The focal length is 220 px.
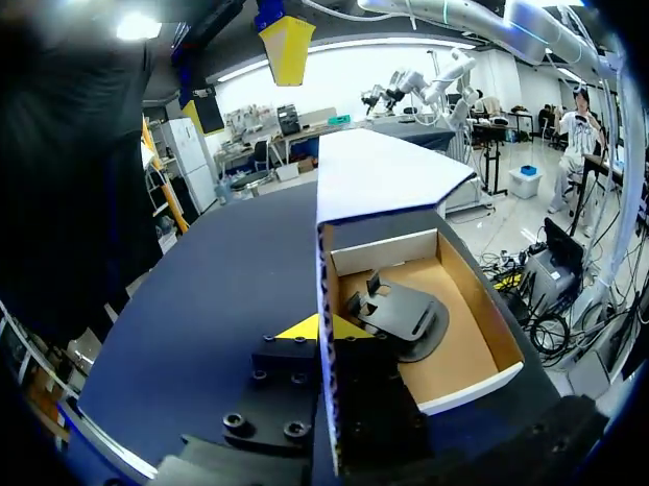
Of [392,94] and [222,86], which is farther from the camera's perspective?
[222,86]

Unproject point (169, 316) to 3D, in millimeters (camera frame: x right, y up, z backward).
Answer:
(-261, -126, -290)

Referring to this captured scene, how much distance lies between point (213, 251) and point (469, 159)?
2.07 metres

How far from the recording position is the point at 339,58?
3408mm

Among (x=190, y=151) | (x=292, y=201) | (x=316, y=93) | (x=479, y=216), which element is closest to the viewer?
(x=292, y=201)

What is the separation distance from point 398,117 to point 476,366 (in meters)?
4.23

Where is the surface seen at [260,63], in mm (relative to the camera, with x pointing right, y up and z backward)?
(-1364, 3767, -3338)

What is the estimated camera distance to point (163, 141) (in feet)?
9.50

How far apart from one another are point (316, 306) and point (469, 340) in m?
0.17

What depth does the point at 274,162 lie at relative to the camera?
4.24 metres

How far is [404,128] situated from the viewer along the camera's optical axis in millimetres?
1372

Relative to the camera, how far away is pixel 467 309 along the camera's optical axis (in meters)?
0.18

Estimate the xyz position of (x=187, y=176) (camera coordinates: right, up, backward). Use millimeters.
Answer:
(-2474, 1175, -3289)

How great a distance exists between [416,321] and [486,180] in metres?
2.18

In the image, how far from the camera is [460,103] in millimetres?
1212

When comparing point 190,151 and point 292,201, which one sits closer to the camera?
point 292,201

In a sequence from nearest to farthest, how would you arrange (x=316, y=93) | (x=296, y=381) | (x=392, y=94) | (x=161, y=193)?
(x=296, y=381) < (x=392, y=94) < (x=161, y=193) < (x=316, y=93)

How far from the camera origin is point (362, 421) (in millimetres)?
47

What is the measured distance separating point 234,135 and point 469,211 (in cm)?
480.9

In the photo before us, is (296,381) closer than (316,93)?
Yes

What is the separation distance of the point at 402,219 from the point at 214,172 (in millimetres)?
4734

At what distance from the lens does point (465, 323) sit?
0.17m

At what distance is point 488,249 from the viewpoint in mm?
1228
